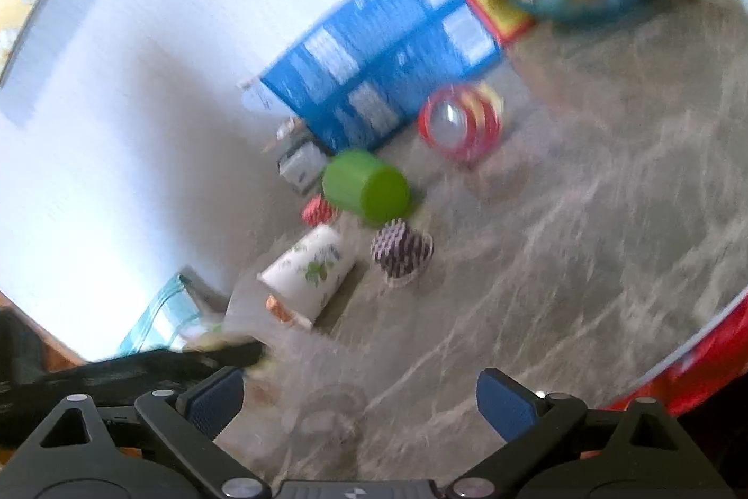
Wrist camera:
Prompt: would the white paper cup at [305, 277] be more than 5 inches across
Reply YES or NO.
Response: NO.

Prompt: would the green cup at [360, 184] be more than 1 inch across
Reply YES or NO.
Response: YES.

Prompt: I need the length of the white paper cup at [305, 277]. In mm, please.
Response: Best guess, 82 millimetres.

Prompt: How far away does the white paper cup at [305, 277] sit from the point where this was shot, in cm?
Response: I'd say 35.5 centimetres.

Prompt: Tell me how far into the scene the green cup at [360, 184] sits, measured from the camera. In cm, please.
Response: Estimated at 37.8 centimetres.

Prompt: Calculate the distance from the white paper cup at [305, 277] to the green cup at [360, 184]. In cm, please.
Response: Best guess: 10.6 centimetres.

